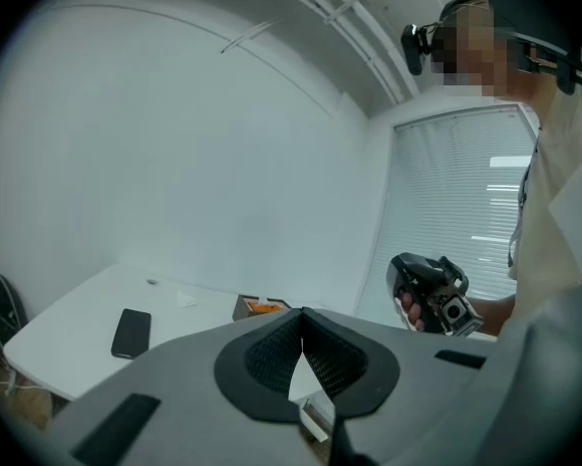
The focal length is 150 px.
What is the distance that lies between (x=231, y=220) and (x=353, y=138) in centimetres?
133.9

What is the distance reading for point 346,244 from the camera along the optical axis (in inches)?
45.98

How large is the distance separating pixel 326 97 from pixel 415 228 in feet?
4.252

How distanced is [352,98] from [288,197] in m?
1.453

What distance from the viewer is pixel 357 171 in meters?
1.294

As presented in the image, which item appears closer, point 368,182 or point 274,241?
point 274,241

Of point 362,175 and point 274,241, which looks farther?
point 362,175

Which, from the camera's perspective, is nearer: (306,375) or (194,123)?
(306,375)

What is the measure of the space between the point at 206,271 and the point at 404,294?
0.808m

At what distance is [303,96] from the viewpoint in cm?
93.7

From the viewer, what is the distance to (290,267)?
38.51 inches

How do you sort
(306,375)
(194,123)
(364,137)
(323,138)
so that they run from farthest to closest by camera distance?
(364,137) > (323,138) > (194,123) > (306,375)

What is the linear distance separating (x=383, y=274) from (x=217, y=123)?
1.347 meters

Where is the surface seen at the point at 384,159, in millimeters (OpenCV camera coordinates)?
(799, -637, 1100)

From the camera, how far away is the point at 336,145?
44.78 inches

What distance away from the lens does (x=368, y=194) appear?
1147 mm

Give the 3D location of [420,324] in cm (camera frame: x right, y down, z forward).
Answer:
(16.4, 11.7, 13.8)

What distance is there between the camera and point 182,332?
1.103 ft

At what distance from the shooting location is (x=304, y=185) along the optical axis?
0.990 m

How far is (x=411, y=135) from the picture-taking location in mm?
953

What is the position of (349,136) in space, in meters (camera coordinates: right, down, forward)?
(0.544, -0.912, 1.228)

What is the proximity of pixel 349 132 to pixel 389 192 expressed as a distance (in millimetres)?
702

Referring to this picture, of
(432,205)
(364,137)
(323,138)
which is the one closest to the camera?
(432,205)
